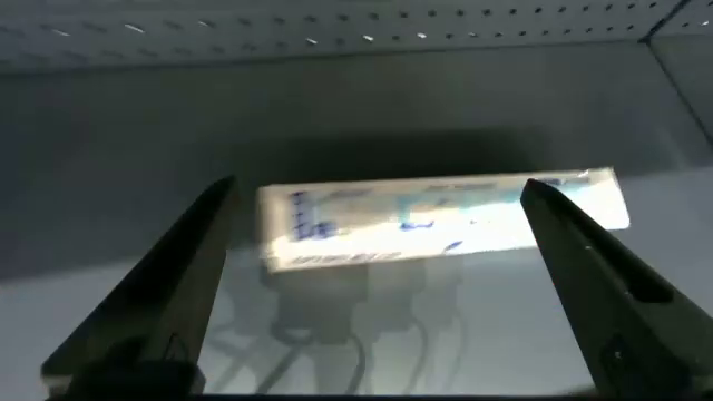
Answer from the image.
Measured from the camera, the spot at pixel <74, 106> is 27.6 cm away.
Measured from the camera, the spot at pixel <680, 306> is 7.2 cm away.
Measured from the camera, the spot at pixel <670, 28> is 37.9 cm away.
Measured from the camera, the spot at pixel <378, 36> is 31.2 cm away.
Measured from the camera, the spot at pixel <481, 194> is 20.9 cm away.
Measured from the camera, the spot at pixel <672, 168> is 31.5 cm away.
